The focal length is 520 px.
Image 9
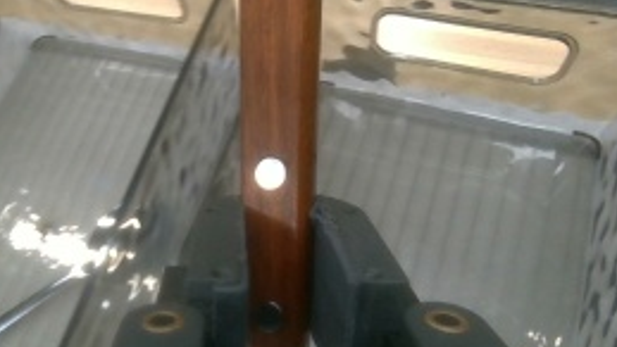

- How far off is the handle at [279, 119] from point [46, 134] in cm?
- Around 25.7 cm.
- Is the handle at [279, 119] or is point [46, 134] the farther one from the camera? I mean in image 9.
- It would be point [46, 134].
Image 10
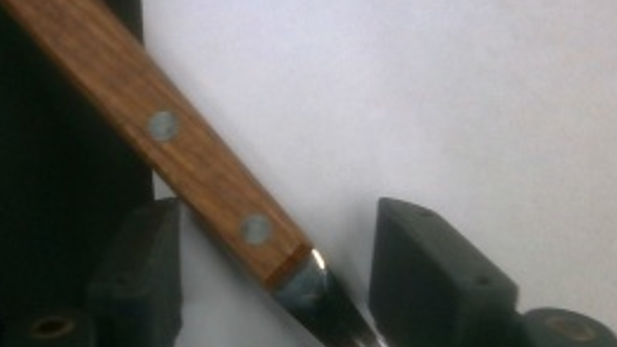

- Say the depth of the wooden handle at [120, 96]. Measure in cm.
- I'd estimate 8.1 cm.
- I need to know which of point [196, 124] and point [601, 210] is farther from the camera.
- Probably point [601, 210].
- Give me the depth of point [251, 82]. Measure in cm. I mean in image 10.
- It's roughly 11.1 cm from the lens.
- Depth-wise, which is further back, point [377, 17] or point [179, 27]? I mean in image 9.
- Point [179, 27] is the farther one.
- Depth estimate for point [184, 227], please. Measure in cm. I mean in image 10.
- Roughly 9.1 cm.
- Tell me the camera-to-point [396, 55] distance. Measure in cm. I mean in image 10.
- I'd estimate 11.6 cm.
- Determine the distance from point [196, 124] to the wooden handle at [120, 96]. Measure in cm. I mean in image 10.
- Close to 1.3 cm.
